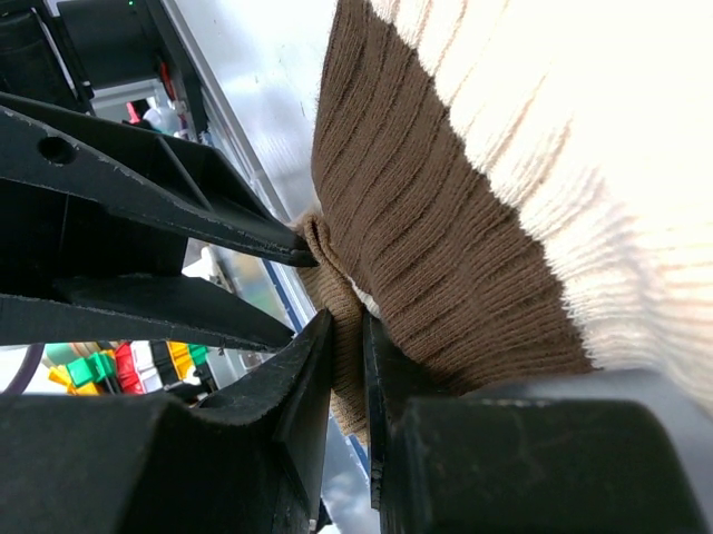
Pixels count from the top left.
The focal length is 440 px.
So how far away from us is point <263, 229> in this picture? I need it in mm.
143 millimetres
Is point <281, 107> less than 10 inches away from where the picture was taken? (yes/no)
yes
